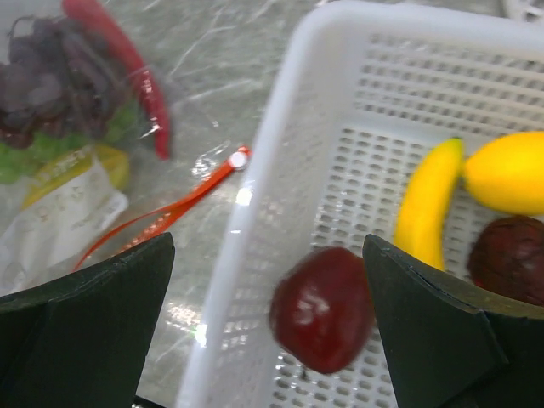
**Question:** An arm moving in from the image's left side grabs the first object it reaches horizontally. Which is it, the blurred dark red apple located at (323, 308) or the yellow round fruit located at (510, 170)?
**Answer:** the blurred dark red apple

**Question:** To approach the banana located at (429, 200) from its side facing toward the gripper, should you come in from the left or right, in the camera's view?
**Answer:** left

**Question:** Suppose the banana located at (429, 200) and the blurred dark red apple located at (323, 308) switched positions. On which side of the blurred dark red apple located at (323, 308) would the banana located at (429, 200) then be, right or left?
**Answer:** left

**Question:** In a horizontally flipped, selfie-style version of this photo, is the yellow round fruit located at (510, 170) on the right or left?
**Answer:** left

